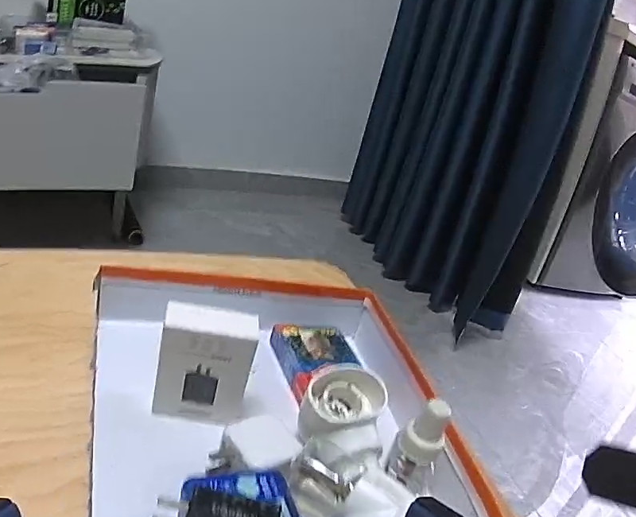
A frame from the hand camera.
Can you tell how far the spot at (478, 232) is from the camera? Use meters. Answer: 1.21 m
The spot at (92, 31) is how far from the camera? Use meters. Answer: 1.12 m
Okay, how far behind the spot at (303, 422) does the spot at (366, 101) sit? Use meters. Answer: 1.30 m
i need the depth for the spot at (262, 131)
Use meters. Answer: 1.55 m
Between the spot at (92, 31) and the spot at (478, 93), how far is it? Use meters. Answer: 0.79 m
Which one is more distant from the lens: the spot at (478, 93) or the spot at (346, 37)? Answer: the spot at (346, 37)
